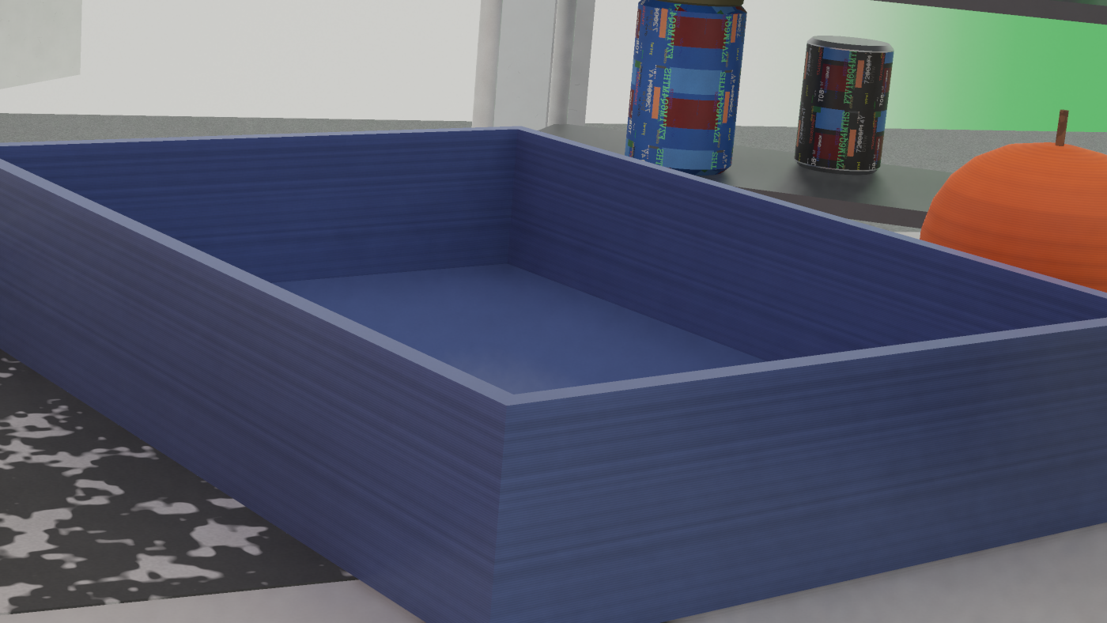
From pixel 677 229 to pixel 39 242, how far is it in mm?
187

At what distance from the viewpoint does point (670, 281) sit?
0.60 meters

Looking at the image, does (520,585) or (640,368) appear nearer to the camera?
(520,585)

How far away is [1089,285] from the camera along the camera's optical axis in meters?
0.55

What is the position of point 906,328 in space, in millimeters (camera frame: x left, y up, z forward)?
(-91, -4, 525)

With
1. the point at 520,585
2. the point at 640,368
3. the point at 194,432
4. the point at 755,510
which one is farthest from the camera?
the point at 640,368

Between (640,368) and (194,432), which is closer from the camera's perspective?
(194,432)

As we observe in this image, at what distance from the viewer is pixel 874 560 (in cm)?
41.8

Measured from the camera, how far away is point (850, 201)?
1.60 metres

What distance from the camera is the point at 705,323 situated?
0.59m

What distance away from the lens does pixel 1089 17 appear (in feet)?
4.98

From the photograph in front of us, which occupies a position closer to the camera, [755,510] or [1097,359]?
[755,510]

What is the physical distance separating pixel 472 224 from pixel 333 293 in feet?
0.21

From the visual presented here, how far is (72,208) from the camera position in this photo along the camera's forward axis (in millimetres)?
487

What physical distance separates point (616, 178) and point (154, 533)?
245mm

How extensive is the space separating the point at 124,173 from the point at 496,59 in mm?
1103

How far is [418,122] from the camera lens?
5292 mm

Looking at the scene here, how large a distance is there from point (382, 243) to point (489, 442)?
11.23 inches

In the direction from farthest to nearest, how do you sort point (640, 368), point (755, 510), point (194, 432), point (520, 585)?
1. point (640, 368)
2. point (194, 432)
3. point (755, 510)
4. point (520, 585)

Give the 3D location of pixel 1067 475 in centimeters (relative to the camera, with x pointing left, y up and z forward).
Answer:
(-11.4, -3.6, 45.1)

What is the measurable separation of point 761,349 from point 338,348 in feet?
0.67

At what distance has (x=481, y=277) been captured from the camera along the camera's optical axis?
64.1 cm

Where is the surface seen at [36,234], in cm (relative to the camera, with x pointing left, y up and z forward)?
(12.8, 1.9, 50.5)
